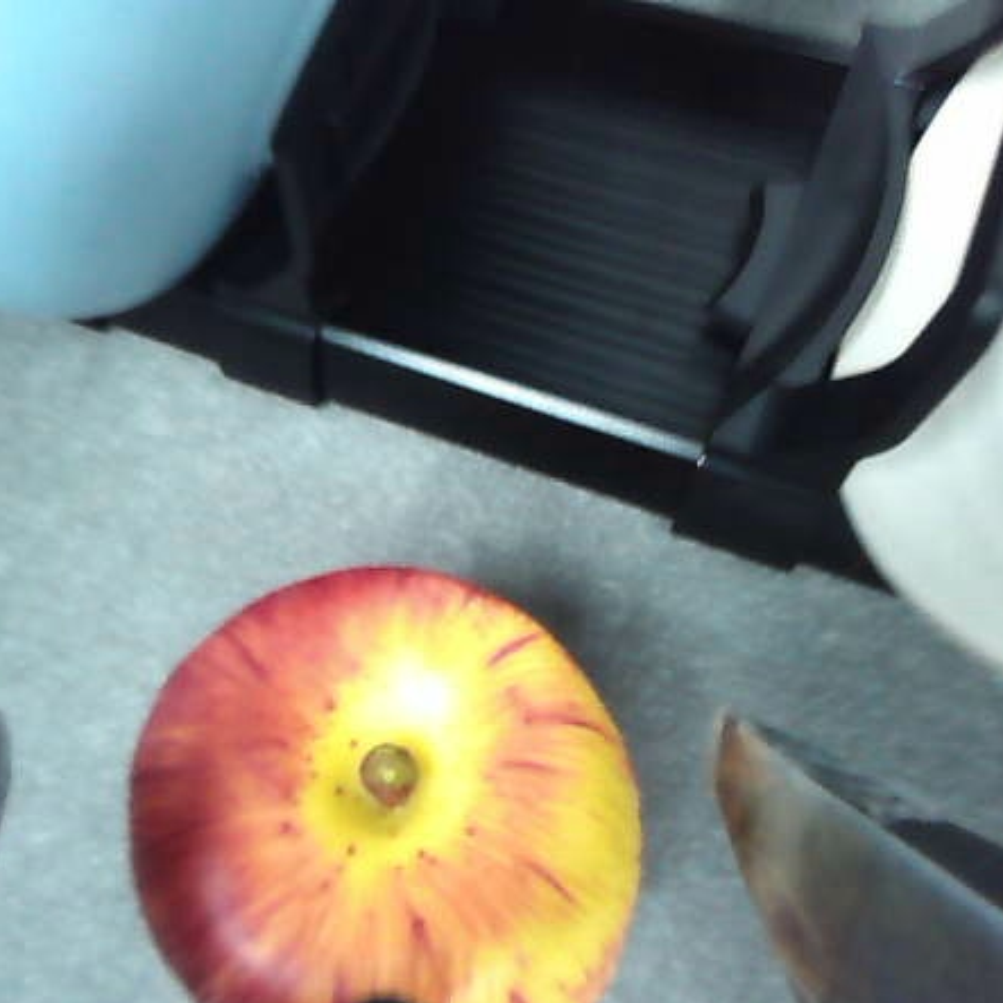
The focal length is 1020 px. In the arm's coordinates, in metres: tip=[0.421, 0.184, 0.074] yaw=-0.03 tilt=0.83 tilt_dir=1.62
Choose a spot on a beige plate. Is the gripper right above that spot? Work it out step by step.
Beige plate: at (986, 499)
Going straight down, the gripper lands at: (368, 737)
Offset right in the picture ≈ 0.090 m
Offset up in the picture ≈ 0.038 m
Picture right, in the arm's axes = (cos(yaw), sin(yaw)) = (cos(-0.03), sin(-0.03)) = (1.000, -0.030)
Picture up, in the arm's axes = (-sin(yaw), cos(yaw)) = (0.030, 1.000)
Move = offset right · picture right + offset up · picture up = 0.090 · (1.000, -0.030) + 0.038 · (0.030, 1.000) = (0.091, 0.035) m
Target = tip + move = (0.421, 0.184) + (0.091, 0.035) = (0.512, 0.219) m
Length of the move = √(0.091² + 0.035²) = 0.097 m
Lined up (within 0.02 m)? 0.097 ≥ 0.02, so no
